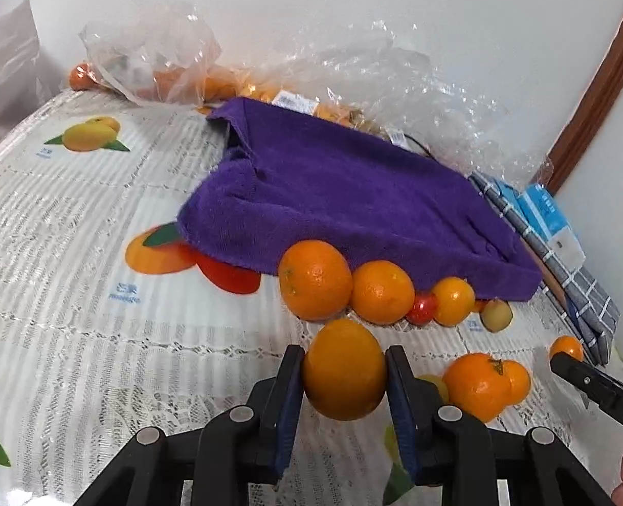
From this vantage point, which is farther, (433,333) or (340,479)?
(433,333)

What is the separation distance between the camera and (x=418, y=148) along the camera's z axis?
1.448 ft

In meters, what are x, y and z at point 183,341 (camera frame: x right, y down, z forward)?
(-0.061, 0.040, 0.135)

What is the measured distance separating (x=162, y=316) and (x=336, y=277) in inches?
3.54

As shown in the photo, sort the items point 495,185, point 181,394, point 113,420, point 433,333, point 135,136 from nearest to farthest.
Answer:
point 113,420 → point 181,394 → point 433,333 → point 135,136 → point 495,185

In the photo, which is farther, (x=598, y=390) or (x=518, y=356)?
(x=518, y=356)

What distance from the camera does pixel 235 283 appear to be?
0.173 m

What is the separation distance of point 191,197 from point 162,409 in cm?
11.4

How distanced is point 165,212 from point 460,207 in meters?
0.345

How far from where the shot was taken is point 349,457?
11.7cm

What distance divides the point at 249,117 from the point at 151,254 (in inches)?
7.88

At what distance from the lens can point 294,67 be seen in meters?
0.412

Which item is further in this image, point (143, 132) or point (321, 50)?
point (321, 50)

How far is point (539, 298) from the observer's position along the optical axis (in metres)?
0.316

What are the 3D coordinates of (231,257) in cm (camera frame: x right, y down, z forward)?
(-4.6, 0.2, 17.6)

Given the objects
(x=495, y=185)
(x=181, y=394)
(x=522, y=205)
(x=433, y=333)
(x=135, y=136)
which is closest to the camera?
(x=181, y=394)

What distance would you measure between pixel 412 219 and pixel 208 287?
8.60 inches

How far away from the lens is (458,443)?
0.191 ft

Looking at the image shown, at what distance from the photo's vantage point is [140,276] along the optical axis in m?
0.151

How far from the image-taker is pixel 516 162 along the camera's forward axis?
1.951 feet

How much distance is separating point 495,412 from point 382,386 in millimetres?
92

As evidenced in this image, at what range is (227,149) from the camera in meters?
0.213

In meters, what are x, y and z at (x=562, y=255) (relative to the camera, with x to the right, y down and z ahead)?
(0.385, -0.004, 0.371)
